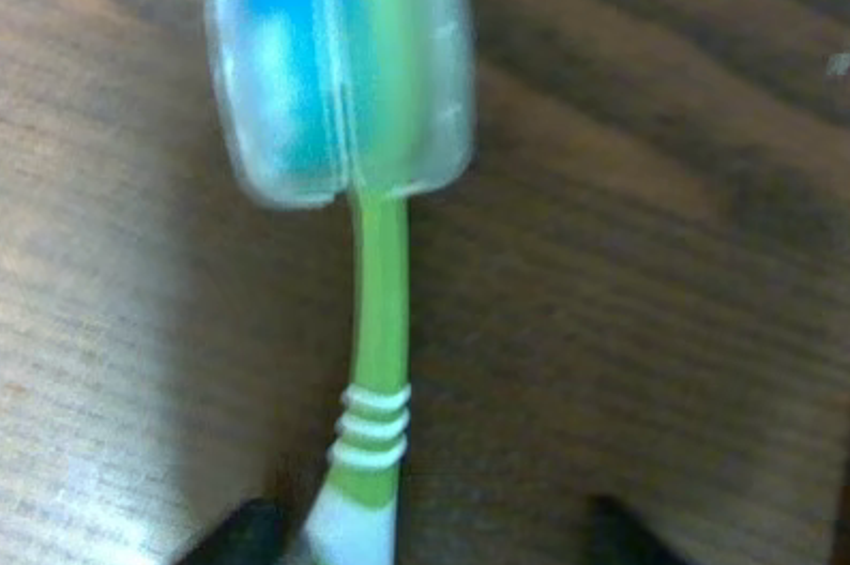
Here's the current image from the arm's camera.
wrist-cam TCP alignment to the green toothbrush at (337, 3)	7 mm left / 68 mm up
